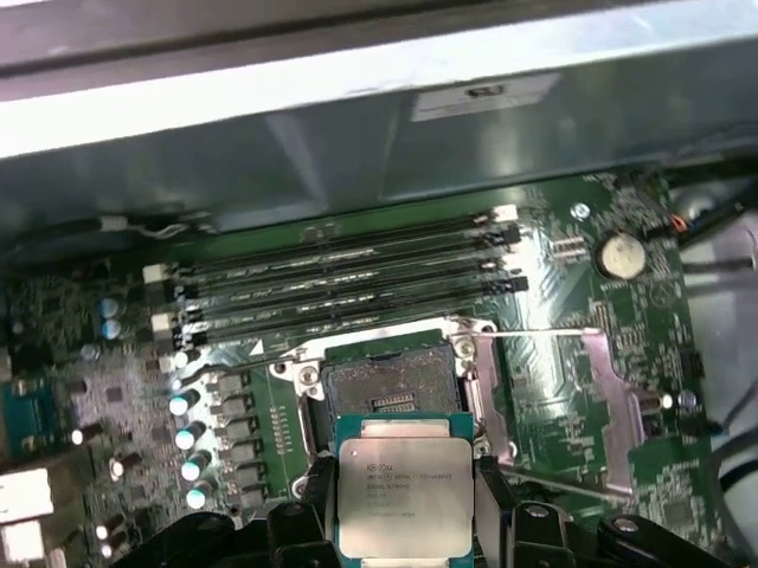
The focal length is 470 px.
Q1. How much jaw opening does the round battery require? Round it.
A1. Around 1 in.

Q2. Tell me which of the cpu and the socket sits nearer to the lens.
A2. The cpu.

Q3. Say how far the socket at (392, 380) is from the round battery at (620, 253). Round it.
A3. Around 5 in.

